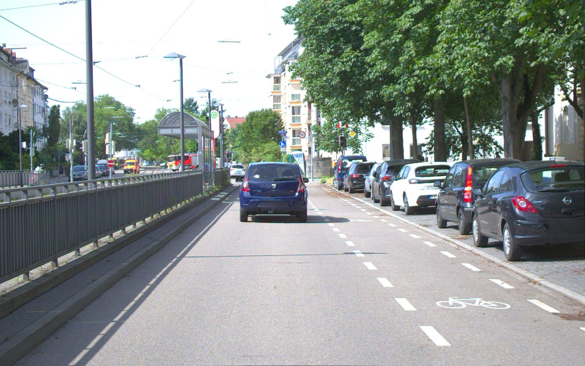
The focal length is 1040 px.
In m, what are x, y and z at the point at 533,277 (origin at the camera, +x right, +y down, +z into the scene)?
(3.27, 1.32, 14.07)

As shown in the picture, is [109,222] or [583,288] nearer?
[583,288]

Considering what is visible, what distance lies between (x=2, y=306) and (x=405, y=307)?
13.9 ft

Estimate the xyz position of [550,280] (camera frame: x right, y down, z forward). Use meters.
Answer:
(3.38, 1.31, 13.58)

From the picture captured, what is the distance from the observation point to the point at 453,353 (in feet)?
27.8

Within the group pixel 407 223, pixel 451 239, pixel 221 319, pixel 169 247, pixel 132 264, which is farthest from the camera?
pixel 407 223

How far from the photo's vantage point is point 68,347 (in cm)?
861

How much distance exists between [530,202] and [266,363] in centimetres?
848

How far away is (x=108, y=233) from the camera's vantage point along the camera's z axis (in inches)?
604

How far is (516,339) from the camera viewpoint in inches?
364

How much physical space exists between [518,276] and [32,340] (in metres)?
8.11

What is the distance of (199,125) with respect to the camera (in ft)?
125

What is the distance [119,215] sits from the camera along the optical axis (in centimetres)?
1633

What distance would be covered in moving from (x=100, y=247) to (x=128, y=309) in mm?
4547

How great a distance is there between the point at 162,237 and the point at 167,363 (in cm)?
1114

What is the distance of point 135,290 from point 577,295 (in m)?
5.15

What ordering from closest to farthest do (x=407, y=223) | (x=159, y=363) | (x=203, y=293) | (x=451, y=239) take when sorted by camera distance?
(x=159, y=363) < (x=203, y=293) < (x=451, y=239) < (x=407, y=223)

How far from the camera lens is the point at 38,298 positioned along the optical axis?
10125 millimetres

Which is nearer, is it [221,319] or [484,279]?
[221,319]

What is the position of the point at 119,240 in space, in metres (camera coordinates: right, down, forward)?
(-2.66, 0.94, 16.24)

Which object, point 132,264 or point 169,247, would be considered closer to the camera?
point 132,264

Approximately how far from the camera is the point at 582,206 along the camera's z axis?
15.3 meters

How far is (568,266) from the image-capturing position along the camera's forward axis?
14937 millimetres
